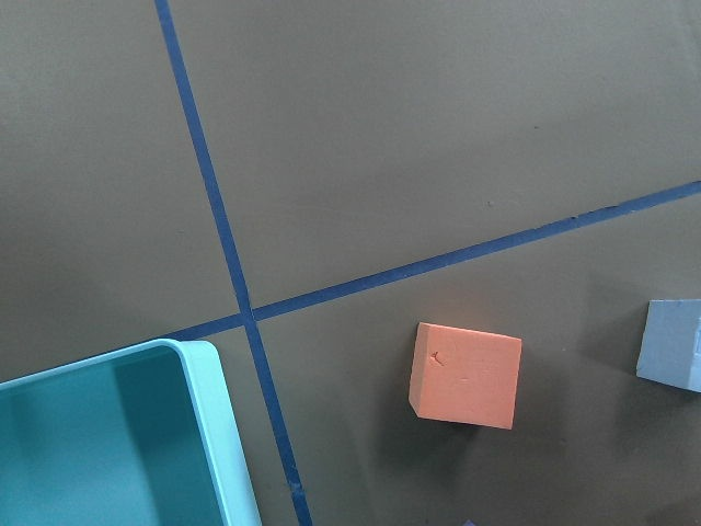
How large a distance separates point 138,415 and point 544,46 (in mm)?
429

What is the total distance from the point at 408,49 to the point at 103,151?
0.830 ft

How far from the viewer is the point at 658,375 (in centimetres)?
36.8

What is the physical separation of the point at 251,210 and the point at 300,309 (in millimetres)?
86

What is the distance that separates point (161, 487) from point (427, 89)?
36.8cm

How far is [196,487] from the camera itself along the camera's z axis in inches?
15.01

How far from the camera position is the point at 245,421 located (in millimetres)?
388

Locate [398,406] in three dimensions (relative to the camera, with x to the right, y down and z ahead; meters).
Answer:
(0.036, 0.107, 0.390)

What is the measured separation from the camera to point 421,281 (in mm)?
396

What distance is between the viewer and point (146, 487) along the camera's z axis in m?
0.38

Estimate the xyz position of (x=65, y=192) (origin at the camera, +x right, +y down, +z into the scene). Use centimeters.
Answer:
(-22.2, -5.7, 39.5)

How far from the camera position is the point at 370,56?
0.41m

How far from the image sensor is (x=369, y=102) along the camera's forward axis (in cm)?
40.3

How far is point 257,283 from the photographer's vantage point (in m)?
0.39

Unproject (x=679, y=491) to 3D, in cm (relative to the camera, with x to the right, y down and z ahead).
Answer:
(25.3, 17.3, 38.9)

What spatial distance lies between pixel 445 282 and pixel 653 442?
0.20 meters

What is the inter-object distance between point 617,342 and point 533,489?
0.426 feet

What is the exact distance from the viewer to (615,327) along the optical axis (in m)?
0.40
